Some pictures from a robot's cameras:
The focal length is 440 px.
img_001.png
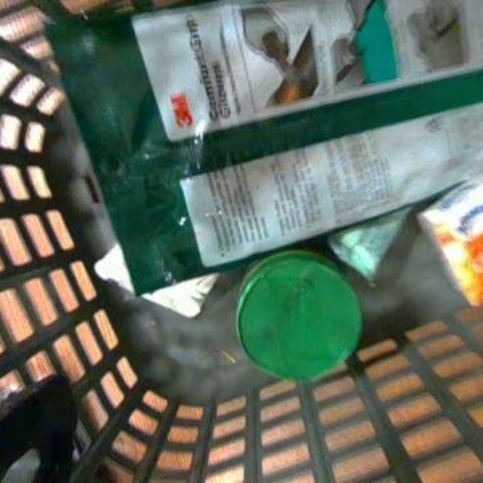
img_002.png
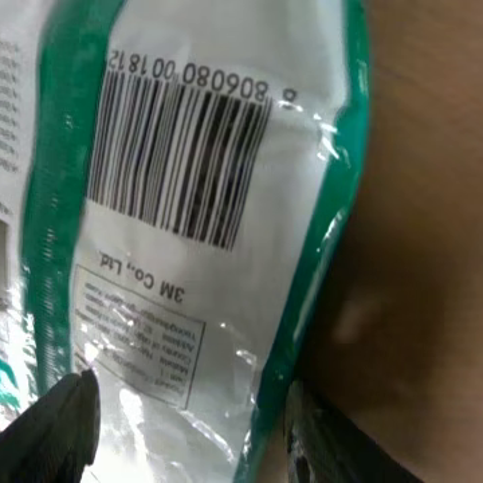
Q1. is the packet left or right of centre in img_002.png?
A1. left

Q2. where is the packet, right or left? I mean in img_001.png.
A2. right

